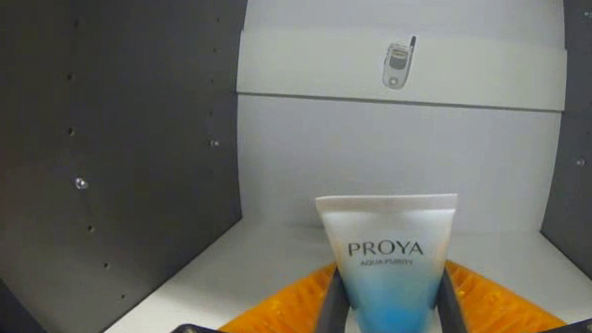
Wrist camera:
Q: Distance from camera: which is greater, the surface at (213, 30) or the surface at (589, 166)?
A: The surface at (213, 30) is further away.
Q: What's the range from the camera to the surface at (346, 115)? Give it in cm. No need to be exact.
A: The camera is 30 cm from the surface at (346, 115).
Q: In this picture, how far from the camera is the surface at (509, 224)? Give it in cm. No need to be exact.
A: Around 28 cm.
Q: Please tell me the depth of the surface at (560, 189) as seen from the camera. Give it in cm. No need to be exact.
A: About 24 cm.
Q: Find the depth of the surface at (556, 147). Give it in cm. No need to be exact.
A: About 25 cm.
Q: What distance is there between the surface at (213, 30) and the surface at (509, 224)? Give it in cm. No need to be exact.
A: ~37 cm
